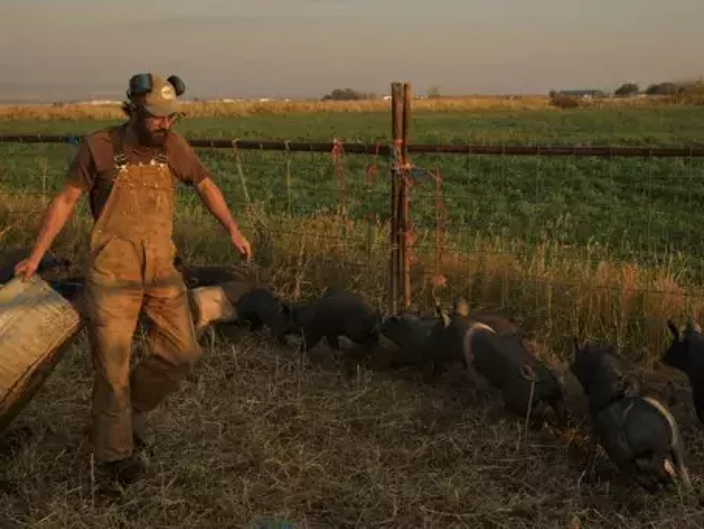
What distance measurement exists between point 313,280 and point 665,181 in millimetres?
11441

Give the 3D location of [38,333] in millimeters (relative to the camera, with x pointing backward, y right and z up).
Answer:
(-4687, -1657, -365)

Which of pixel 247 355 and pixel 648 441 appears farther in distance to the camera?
pixel 247 355

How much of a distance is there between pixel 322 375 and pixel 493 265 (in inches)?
83.4

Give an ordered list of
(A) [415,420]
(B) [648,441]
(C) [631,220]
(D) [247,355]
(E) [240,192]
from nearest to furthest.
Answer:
(B) [648,441] < (A) [415,420] < (D) [247,355] < (C) [631,220] < (E) [240,192]

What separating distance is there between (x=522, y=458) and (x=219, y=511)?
167cm

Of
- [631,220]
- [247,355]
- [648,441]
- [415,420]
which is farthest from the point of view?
[631,220]

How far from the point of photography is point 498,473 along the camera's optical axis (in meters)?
4.68

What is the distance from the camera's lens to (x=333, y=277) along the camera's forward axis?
8078 mm

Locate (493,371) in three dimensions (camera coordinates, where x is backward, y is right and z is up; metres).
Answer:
(-5.43, 0.87, -0.65)

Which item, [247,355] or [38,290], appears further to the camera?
[247,355]

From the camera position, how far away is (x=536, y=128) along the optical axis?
115 feet

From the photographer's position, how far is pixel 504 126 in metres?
37.1

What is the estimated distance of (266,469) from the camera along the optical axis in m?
4.64

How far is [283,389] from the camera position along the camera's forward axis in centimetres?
583

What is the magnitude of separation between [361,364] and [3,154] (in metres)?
22.3

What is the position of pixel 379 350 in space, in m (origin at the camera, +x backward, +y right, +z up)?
(-6.63, 0.21, -0.64)

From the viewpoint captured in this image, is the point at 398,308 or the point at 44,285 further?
the point at 398,308

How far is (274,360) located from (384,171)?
41.9ft

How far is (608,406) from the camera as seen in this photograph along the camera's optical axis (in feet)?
14.9

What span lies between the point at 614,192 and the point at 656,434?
42.5ft

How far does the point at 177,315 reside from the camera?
184 inches

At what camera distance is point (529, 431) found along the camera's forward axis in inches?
202
